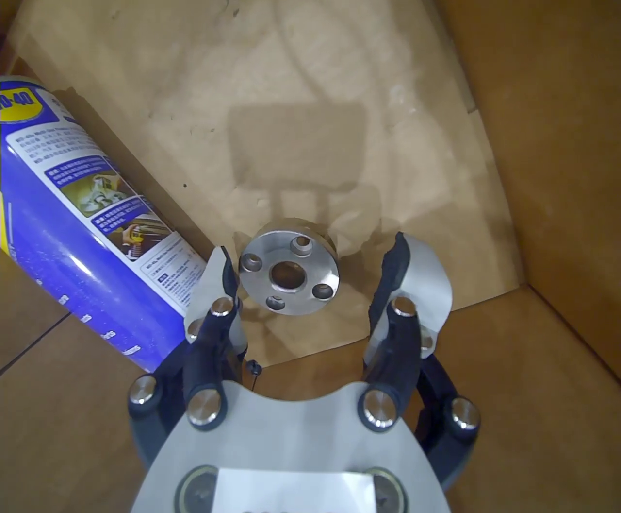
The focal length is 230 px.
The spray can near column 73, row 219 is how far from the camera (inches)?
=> 3.6 in
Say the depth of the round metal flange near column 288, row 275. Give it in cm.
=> 11.7 cm
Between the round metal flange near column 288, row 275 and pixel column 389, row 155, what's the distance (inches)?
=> 3.1 in
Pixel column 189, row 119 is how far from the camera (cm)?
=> 11.5 cm
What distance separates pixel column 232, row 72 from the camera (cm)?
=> 10.2 cm
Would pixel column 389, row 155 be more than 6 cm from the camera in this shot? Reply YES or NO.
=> YES
